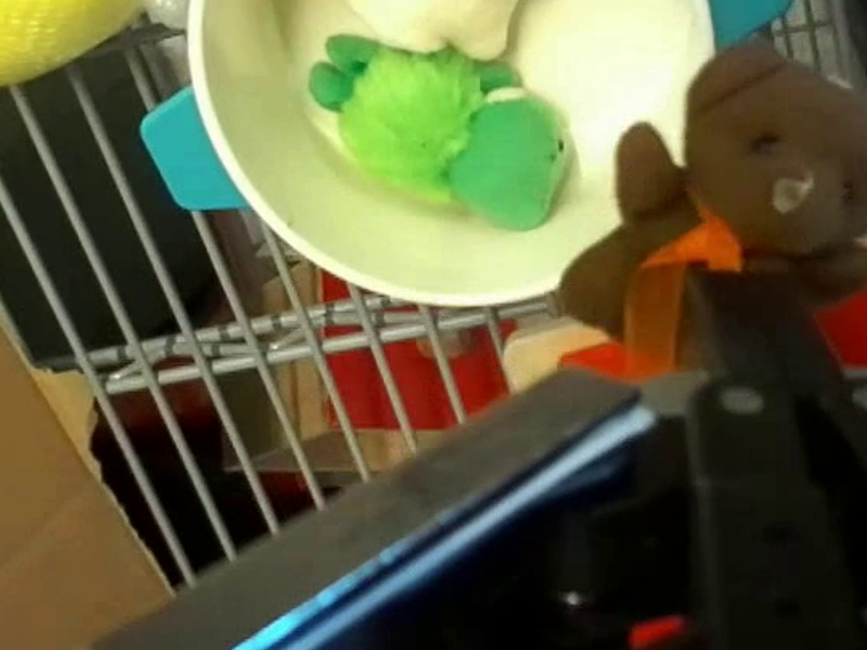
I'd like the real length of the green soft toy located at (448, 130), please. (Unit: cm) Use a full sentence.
The longest visible dimension of the green soft toy located at (448, 130) is 7.4 cm.
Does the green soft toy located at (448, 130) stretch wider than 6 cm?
No
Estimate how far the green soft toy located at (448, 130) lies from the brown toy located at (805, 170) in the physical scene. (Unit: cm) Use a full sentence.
The 3D distance between the brown toy located at (805, 170) and the green soft toy located at (448, 130) comes to 15.2 cm.
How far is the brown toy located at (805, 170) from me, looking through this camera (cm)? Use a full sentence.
The estimated depth of the brown toy located at (805, 170) from the camera is 17.1 cm.
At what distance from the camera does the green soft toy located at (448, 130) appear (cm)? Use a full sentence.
The green soft toy located at (448, 130) sits 30.8 cm from the camera.
